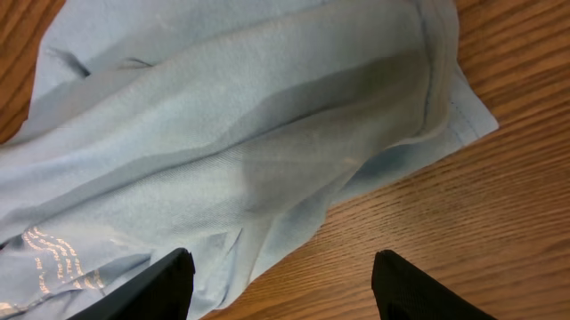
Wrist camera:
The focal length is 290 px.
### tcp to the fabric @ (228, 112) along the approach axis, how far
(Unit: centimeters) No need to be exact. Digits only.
7

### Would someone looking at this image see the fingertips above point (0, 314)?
yes

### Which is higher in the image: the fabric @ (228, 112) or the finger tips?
the fabric @ (228, 112)

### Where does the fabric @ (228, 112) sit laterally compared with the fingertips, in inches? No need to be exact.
left by 1

